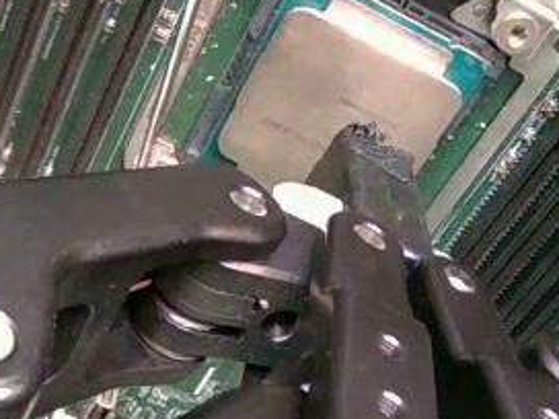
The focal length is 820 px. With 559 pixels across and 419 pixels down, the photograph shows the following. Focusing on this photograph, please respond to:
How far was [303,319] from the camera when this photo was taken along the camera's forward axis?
108 mm

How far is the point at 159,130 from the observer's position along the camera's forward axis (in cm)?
18.7

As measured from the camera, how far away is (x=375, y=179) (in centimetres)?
14.9

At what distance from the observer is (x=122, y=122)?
0.19 metres

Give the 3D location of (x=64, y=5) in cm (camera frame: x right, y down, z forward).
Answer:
(-4.4, -4.2, 16.9)

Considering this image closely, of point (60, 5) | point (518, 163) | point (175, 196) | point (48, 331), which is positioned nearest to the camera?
point (48, 331)

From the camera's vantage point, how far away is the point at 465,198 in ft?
0.64

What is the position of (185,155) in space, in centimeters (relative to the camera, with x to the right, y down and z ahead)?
(-2.1, -1.2, 18.9)

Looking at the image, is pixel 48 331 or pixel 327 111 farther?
pixel 327 111

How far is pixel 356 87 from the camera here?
0.566ft

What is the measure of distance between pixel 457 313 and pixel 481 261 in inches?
3.51

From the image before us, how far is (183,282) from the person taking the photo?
4.24 inches

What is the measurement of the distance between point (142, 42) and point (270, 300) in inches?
3.32

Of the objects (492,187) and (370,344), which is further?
(492,187)

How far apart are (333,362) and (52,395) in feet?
0.12

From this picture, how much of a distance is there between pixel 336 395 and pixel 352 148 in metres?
0.09

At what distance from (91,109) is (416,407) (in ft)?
0.40

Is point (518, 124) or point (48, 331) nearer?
point (48, 331)

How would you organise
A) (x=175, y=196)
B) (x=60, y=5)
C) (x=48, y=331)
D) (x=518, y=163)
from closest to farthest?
1. (x=48, y=331)
2. (x=175, y=196)
3. (x=60, y=5)
4. (x=518, y=163)

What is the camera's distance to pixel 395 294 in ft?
0.35

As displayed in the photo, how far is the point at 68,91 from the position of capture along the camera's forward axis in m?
0.18

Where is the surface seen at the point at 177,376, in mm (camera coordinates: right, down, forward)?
(-14, 23, 114)

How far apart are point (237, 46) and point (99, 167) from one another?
0.145 feet
